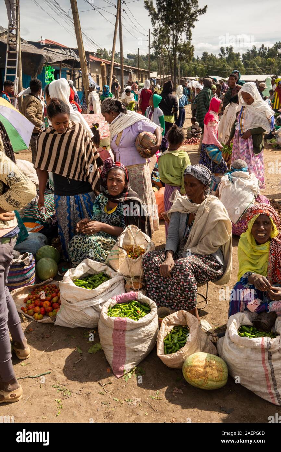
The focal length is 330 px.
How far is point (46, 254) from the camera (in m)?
4.184
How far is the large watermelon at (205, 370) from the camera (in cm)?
249.6
